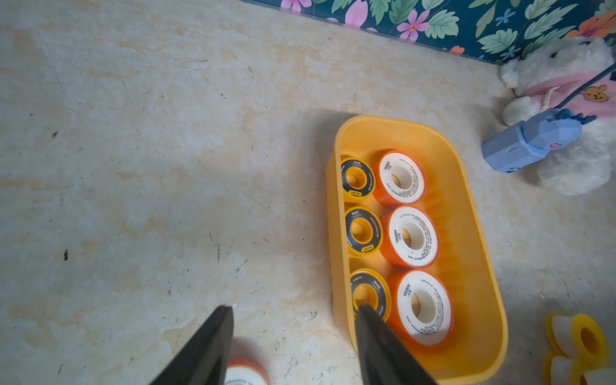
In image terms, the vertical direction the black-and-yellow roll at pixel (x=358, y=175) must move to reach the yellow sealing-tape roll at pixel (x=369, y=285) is down.
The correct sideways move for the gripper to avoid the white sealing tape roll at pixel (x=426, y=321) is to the left.
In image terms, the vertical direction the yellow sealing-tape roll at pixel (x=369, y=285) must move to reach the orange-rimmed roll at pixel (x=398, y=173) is up.
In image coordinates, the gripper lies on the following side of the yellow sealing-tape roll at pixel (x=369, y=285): left.
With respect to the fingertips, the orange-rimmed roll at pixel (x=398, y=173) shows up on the right side of the frame.
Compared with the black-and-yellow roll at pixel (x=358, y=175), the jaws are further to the left in the image.
